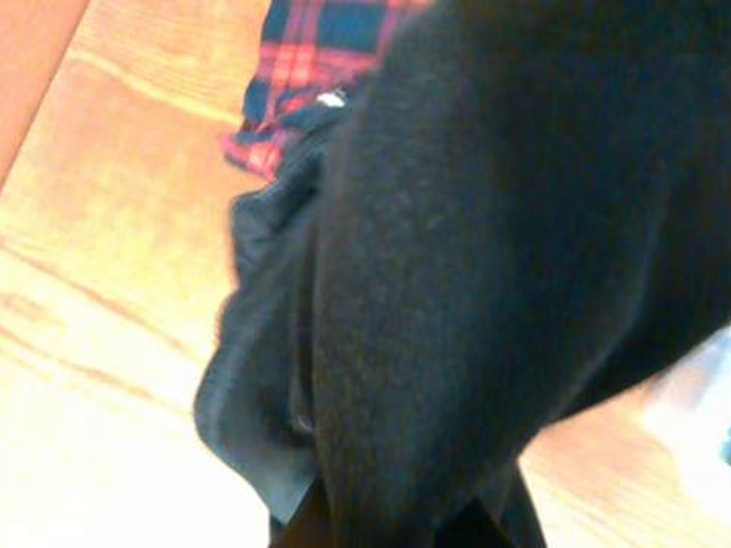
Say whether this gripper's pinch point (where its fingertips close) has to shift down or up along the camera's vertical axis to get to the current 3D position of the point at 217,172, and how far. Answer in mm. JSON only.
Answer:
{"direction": "up", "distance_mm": 124}

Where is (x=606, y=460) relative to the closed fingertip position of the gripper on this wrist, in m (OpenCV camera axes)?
(0.169, 0.098, 0.247)

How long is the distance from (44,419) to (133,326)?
0.120 metres

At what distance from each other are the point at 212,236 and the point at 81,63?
0.785ft

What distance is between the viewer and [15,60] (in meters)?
0.466

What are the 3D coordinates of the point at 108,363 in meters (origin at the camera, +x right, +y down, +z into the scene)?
(-0.228, 0.079, 0.444)

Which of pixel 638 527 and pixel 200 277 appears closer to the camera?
pixel 638 527

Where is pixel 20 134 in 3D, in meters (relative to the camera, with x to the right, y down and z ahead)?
(-0.341, -0.138, 0.495)

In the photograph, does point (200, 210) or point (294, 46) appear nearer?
point (294, 46)

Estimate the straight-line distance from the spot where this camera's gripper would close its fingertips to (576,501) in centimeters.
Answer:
31.5

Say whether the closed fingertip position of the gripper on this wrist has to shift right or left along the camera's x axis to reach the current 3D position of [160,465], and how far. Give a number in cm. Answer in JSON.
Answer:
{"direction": "left", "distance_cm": 17.5}

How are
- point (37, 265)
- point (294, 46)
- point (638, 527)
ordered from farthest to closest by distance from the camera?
point (37, 265)
point (294, 46)
point (638, 527)

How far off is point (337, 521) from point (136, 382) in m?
0.426

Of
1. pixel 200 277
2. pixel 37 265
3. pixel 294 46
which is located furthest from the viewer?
pixel 37 265

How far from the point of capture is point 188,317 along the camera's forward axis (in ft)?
1.418

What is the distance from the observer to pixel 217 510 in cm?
40.3

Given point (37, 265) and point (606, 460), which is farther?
point (37, 265)

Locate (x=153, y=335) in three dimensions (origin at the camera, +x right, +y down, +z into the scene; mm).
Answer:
(-186, 54, 438)

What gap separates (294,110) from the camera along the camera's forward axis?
38.2cm

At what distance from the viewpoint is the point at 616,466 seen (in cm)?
34.0

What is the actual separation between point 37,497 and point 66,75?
401 mm

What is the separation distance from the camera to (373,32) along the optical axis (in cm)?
37.6

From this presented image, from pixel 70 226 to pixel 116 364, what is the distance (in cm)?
14.2

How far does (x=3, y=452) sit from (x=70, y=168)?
271 millimetres

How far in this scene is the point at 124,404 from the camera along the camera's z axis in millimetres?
436

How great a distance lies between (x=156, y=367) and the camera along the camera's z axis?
0.433 metres

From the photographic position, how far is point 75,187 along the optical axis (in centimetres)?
47.8
